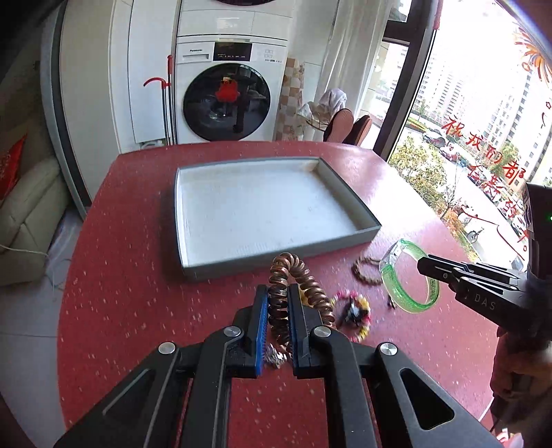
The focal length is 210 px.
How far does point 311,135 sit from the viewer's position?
104.2cm

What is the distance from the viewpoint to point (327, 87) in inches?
40.22

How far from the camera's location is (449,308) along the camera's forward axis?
0.26 meters

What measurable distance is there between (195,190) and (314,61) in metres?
1.31

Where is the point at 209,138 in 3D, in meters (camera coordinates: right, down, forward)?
(-0.412, -0.581, 1.129)

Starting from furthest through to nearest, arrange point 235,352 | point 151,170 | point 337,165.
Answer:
1. point 337,165
2. point 151,170
3. point 235,352

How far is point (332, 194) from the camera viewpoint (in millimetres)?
397

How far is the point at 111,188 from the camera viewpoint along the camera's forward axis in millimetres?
324

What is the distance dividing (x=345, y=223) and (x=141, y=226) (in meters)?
0.33

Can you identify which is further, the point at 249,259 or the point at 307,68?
the point at 307,68

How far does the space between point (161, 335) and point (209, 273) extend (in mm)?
92

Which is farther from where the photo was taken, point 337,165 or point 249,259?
point 337,165

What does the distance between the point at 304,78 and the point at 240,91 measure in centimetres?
44.9

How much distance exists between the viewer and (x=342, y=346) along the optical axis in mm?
66

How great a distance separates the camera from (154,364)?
0.05 metres

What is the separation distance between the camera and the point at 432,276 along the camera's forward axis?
0.16 m

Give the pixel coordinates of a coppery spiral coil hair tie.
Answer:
(293, 279)

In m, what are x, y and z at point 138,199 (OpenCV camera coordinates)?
(-0.248, -0.065, 0.317)
